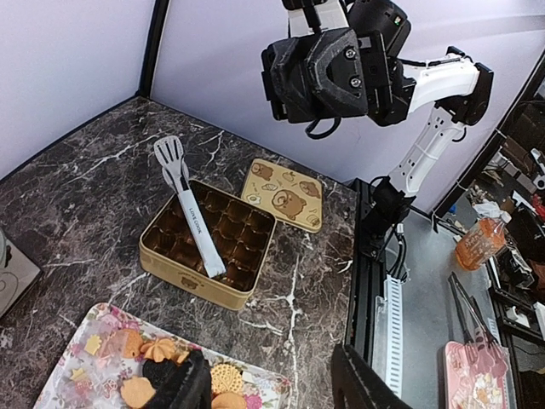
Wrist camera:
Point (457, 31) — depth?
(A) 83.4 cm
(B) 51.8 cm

(B) 51.8 cm

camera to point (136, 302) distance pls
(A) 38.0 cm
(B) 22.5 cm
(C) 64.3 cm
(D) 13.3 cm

(A) 38.0 cm

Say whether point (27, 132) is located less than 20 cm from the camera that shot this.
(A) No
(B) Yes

(A) No

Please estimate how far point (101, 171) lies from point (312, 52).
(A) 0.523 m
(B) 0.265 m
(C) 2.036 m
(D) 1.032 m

(A) 0.523 m

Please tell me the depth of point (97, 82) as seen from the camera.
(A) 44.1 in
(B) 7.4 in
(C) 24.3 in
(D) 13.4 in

(C) 24.3 in

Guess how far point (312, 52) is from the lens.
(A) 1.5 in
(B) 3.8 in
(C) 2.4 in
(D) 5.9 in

(D) 5.9 in

